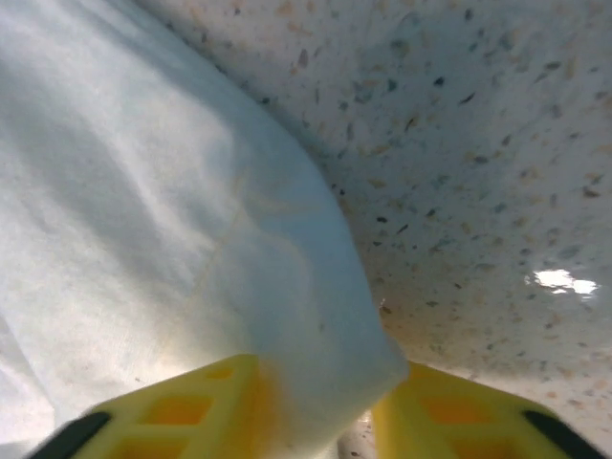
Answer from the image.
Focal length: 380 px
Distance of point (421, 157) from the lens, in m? 0.077 metres
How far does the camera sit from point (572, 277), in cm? 7.7 centimetres
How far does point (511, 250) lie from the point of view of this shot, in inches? 3.1 inches
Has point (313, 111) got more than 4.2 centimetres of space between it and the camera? Yep
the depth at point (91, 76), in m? 0.089 metres
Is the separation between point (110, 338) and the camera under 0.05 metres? Nope
